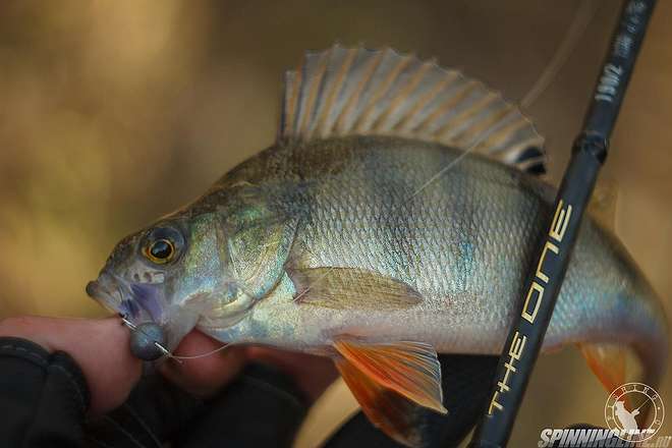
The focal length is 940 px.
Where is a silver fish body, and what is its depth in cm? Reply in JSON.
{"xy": [432, 250], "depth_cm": 24.1}
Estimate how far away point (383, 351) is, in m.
0.240
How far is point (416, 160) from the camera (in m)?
0.249
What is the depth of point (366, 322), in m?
0.241
